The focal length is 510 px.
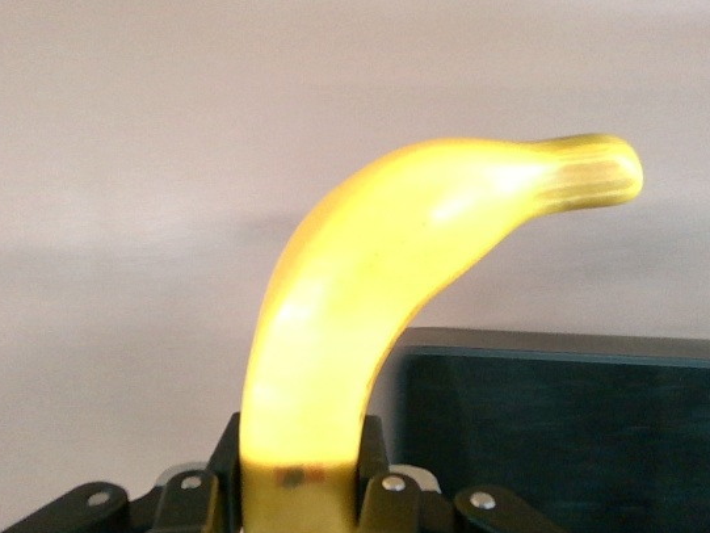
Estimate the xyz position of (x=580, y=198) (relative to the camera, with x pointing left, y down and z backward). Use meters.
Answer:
(-0.057, -0.017, -0.130)

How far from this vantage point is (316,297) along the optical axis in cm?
12.1

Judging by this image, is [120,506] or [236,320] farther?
[236,320]

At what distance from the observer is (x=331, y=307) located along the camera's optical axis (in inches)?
4.76

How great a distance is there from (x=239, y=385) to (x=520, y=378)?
0.588 ft

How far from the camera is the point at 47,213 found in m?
0.337

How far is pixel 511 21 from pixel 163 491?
0.319m

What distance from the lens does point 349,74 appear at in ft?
1.059

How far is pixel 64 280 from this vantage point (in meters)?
0.339

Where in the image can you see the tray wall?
[568,348]

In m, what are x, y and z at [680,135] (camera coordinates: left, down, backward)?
(-0.197, -0.079, -0.313)

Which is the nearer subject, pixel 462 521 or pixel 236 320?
pixel 462 521

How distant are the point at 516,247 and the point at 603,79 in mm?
114

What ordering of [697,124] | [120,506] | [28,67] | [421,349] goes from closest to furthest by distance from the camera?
[120,506]
[421,349]
[697,124]
[28,67]

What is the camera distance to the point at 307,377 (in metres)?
0.122

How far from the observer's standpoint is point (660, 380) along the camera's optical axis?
256 millimetres

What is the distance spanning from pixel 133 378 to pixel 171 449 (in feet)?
0.180

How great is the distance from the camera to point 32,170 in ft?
1.104
